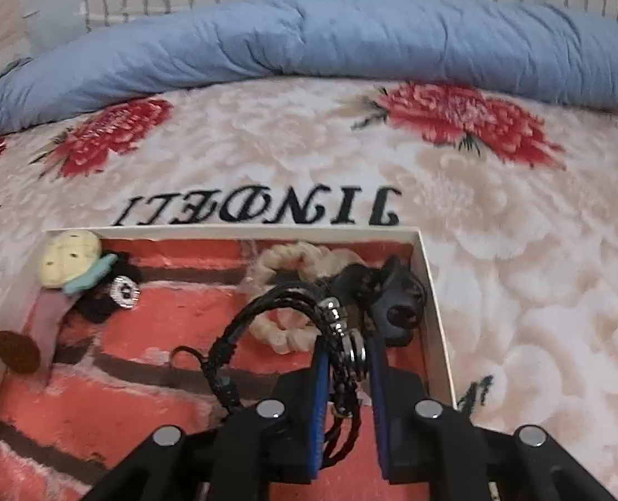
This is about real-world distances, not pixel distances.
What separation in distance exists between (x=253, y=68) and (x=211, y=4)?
0.51 meters

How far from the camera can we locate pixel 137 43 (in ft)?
1.73

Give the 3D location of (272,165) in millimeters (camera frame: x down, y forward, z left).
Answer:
(-86, 340, 38)

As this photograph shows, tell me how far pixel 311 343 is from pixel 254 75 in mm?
520

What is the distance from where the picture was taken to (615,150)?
365 millimetres

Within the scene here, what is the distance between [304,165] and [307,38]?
1.011 ft

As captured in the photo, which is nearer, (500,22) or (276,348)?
(276,348)

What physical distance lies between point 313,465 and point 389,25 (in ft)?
2.00

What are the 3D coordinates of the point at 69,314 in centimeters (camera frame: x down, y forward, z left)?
(4.9, 22.3, 19.6)

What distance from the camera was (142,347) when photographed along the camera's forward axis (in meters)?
0.20

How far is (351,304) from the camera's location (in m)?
0.19

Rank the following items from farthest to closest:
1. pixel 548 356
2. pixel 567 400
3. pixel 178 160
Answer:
1. pixel 178 160
2. pixel 548 356
3. pixel 567 400

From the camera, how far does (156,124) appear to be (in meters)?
0.47

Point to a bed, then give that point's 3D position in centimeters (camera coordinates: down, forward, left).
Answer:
(539, 246), at (-0.4, 23.1, -18.6)

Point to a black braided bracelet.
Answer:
(286, 312)

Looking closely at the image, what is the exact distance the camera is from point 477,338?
0.638 ft

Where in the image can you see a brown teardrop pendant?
[16,351]

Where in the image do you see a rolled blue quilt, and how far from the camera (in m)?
(346, 41), 0.482 m

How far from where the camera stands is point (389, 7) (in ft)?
1.64

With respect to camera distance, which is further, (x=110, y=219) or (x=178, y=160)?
(x=178, y=160)

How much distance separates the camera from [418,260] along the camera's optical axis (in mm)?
215
